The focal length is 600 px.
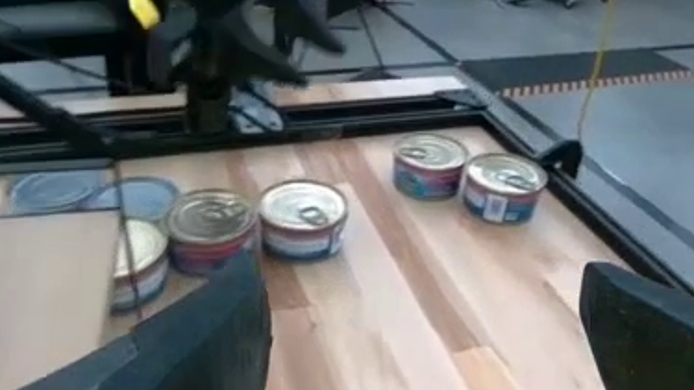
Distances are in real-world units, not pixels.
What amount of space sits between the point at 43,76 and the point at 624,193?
211.3cm

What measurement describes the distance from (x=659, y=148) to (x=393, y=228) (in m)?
2.497

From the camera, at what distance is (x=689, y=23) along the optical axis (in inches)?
172.58

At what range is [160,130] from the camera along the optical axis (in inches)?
29.65

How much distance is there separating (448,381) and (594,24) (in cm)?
434.9

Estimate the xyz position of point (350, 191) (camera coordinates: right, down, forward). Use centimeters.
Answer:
(0.6, -0.4, 68.1)

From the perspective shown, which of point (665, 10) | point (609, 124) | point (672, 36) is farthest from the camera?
point (665, 10)

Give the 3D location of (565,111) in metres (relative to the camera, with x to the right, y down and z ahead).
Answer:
(1.093, -0.416, 2.931)

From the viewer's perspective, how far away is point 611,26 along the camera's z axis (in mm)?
4200

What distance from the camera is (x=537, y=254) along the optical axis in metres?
0.601

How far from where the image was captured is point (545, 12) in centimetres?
440.9

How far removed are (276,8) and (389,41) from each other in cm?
326.6

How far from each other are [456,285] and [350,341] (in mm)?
121

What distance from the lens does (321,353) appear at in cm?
47.9

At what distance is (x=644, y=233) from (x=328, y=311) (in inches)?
75.43

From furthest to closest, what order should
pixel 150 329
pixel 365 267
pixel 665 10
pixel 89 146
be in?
pixel 665 10 → pixel 89 146 → pixel 365 267 → pixel 150 329

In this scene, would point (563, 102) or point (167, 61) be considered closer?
point (167, 61)

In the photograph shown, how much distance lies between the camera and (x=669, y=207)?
226.3cm

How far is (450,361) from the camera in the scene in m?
0.479

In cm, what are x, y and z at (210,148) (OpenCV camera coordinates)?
(-16.4, -5.6, 73.6)

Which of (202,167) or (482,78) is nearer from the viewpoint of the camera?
(202,167)

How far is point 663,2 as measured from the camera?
4.902 m

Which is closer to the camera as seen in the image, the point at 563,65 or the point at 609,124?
the point at 609,124
